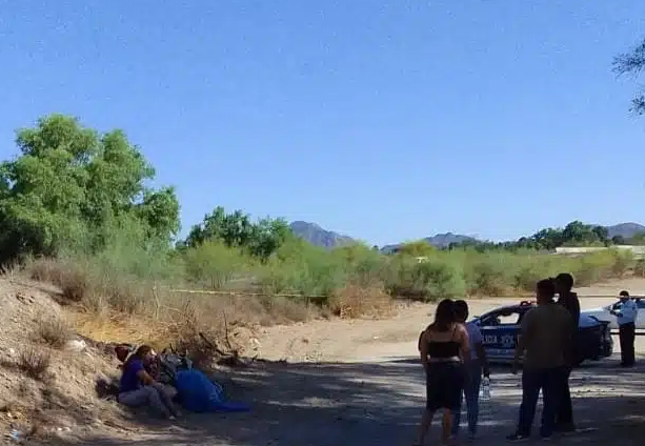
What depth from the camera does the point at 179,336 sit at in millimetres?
17842

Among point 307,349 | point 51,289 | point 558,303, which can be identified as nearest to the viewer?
point 558,303

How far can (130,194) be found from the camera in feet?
133

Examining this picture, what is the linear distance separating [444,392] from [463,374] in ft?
1.11

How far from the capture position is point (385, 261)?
53.2m

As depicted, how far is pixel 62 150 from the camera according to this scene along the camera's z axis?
38.1 meters

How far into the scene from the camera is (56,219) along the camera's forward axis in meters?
35.8

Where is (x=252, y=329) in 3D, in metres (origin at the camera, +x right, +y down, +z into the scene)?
(-2.27, 3.43, 30.47)

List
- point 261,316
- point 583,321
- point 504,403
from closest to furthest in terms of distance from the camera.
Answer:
point 504,403 < point 583,321 < point 261,316

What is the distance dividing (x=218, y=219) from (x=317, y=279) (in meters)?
33.4

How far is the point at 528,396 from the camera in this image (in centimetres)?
1039

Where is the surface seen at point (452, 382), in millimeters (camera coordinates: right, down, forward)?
(1386, 1696, 10152)

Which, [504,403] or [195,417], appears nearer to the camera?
[195,417]

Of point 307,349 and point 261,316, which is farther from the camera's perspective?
point 261,316

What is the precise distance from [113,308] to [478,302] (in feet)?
114

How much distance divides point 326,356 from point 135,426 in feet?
46.9

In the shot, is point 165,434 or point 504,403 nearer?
point 165,434

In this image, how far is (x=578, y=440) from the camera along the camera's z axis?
10.1 m

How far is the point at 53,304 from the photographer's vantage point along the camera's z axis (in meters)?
15.9

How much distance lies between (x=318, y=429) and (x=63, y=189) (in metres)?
26.2

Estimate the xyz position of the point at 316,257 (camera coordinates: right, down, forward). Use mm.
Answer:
(-309, 1651, 45903)

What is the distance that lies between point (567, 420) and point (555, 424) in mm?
194

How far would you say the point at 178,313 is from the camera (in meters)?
19.4
